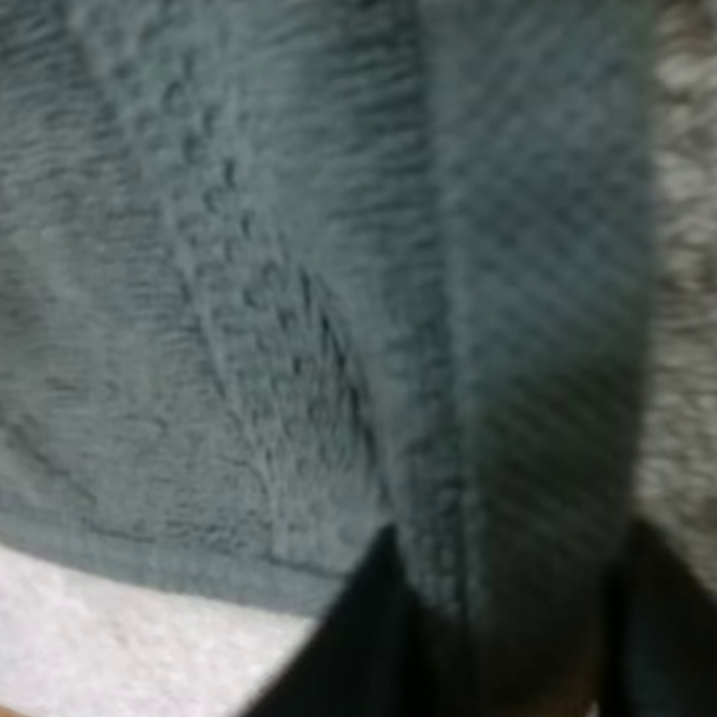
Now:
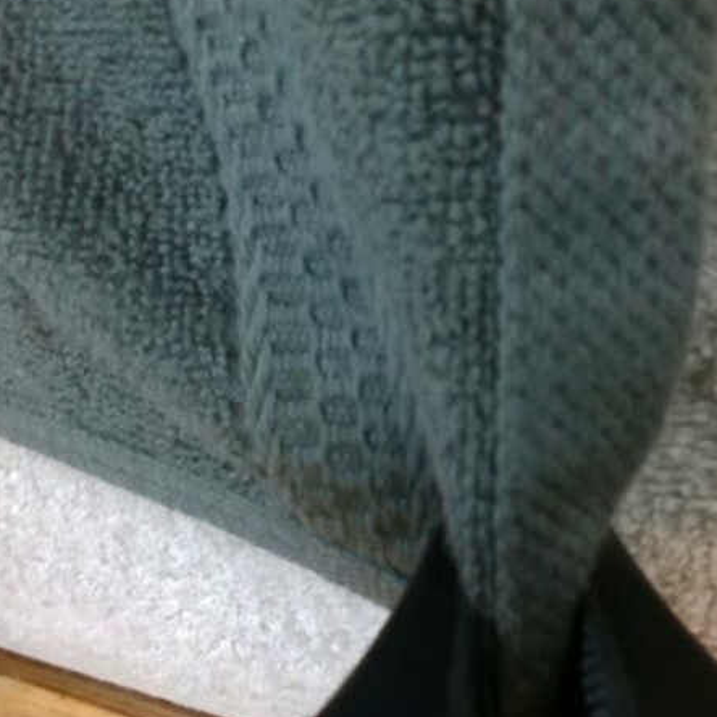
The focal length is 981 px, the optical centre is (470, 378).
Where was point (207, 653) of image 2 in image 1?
out of view
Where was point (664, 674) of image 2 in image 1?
on the gripper
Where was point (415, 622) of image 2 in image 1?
on the gripper
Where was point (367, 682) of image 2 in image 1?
on the gripper
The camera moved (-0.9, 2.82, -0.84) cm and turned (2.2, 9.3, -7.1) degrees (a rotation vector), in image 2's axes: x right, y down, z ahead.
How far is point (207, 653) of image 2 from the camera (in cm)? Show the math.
In image 1: out of view, so can't triangulate
Depth by eye ≈ 17.6 cm
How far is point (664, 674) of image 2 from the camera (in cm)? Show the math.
In image 1: it moves with the camera, so can't triangulate
Depth by eye ≈ 7.5 cm
